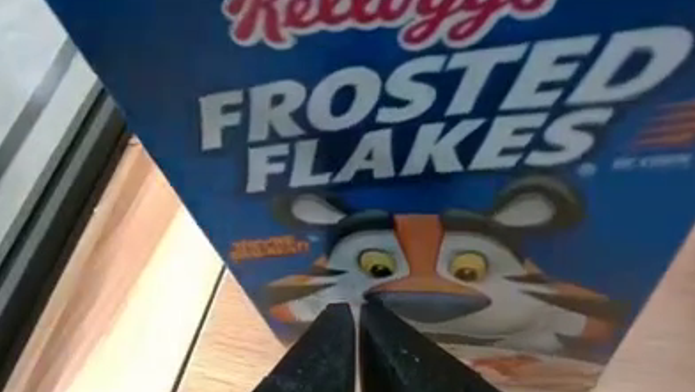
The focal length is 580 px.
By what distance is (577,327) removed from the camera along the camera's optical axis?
107mm

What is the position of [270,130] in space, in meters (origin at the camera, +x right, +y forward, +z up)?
(-0.010, 0.071, 0.008)

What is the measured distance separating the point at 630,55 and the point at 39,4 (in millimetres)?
2266

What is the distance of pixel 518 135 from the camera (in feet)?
0.228

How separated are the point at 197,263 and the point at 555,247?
166 mm

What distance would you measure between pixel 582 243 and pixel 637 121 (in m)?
0.025

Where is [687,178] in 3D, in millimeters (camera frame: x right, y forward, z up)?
(41, 73, 2)

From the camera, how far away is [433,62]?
2.44 inches

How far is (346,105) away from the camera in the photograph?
67 mm

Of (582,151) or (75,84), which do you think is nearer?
(582,151)

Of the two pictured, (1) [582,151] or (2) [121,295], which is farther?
(2) [121,295]

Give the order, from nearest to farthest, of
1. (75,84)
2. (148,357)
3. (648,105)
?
(648,105), (148,357), (75,84)

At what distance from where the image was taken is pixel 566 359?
0.119 m

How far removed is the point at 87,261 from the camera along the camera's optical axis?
23.5cm

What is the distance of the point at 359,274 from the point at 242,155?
3.4 cm

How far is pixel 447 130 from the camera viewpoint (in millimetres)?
70

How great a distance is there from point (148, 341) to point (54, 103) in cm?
168.2

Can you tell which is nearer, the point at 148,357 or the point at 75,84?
the point at 148,357

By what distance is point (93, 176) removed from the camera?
10.01 inches

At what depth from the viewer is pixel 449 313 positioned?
0.106 meters

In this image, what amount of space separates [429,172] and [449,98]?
13 millimetres

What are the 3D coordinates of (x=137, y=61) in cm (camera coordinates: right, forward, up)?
(-2.3, 6.2, 1.5)

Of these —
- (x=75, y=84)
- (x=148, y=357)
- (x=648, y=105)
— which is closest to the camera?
(x=648, y=105)
